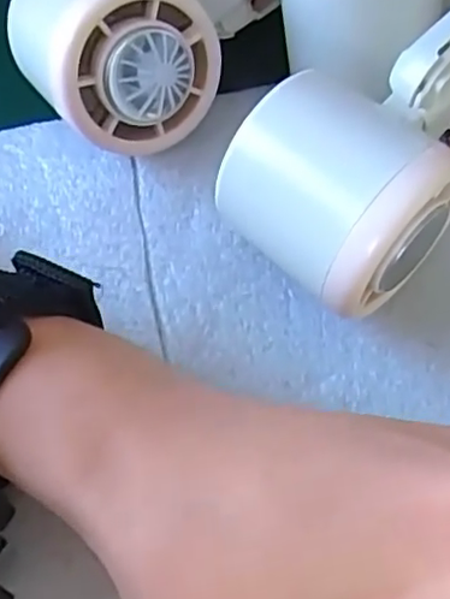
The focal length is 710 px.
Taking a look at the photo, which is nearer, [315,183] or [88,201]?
[315,183]

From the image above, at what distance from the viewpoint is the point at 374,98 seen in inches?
8.17

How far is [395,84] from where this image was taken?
20.9cm

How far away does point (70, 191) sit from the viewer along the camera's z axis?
24.4cm

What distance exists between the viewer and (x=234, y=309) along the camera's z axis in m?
0.222

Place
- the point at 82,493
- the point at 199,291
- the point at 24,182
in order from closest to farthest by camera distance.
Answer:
the point at 82,493 → the point at 199,291 → the point at 24,182

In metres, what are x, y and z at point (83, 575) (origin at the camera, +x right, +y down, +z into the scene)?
(-0.037, 0.072, 0.189)

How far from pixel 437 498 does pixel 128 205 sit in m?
0.156

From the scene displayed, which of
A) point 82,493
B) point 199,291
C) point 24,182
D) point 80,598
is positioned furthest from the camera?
point 24,182

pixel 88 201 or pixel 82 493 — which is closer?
pixel 82 493

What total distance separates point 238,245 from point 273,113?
0.051 m

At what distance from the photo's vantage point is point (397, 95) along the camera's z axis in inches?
8.23

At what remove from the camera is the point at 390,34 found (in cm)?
21.1

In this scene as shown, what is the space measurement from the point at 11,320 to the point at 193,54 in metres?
0.120

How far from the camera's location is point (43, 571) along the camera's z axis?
0.190 meters

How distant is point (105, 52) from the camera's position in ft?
0.713

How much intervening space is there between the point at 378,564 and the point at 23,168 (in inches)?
7.36

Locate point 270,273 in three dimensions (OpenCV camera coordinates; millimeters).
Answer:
(15, -8, 229)

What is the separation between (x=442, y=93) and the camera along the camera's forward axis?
8.00 inches

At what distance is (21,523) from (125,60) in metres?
0.156

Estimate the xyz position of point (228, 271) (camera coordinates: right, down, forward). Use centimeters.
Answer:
(0.1, -0.9, 22.8)

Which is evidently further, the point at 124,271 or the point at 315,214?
the point at 124,271

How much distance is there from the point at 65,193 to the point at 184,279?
53mm
